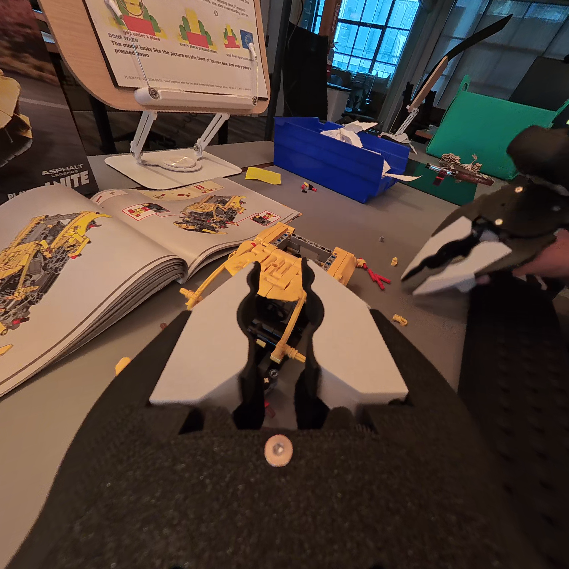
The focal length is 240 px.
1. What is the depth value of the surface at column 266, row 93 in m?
0.468 m
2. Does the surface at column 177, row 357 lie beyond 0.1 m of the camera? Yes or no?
no
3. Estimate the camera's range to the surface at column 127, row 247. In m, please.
0.226 m
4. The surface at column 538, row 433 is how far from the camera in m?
0.188 m
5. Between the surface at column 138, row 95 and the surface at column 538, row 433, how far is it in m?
0.543 m
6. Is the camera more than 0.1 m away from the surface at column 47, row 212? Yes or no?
yes
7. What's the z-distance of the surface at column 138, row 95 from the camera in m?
0.308 m
